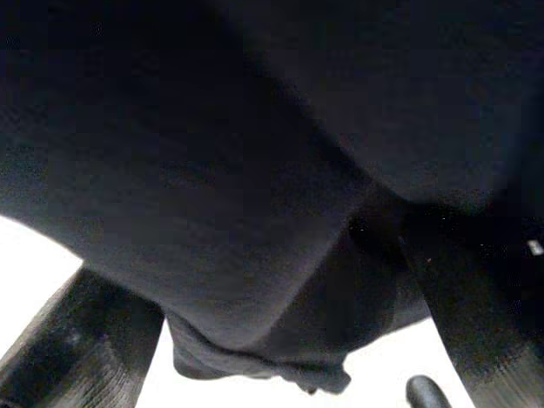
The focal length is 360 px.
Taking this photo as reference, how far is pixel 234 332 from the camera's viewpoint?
74 millimetres

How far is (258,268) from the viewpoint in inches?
2.43

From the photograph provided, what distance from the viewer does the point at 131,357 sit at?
0.069 meters

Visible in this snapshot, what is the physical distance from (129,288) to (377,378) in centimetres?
64.2

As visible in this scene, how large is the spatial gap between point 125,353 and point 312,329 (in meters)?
0.052

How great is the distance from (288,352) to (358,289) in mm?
27

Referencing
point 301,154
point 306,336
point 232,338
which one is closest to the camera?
point 301,154

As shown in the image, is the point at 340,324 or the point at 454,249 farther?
the point at 340,324

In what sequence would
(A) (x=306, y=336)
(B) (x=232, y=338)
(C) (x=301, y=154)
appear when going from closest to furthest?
(C) (x=301, y=154)
(B) (x=232, y=338)
(A) (x=306, y=336)

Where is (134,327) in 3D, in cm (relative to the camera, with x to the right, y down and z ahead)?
(-2.7, 2.4, 6.9)

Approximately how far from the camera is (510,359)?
5.7 cm

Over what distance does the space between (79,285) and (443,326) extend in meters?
0.075

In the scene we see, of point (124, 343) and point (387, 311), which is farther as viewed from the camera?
point (387, 311)

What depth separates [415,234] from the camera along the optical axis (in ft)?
0.277

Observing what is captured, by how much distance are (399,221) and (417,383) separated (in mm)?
608

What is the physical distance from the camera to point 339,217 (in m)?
0.068

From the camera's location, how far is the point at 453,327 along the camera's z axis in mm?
73

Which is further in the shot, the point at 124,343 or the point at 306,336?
the point at 306,336

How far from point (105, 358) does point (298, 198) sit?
4.4cm

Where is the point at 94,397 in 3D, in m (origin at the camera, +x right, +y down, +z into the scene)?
(-0.031, 0.033, 0.061)

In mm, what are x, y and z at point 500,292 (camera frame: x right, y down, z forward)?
(39, 15, 59)

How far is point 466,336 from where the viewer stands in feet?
0.225

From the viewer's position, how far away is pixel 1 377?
0.052m
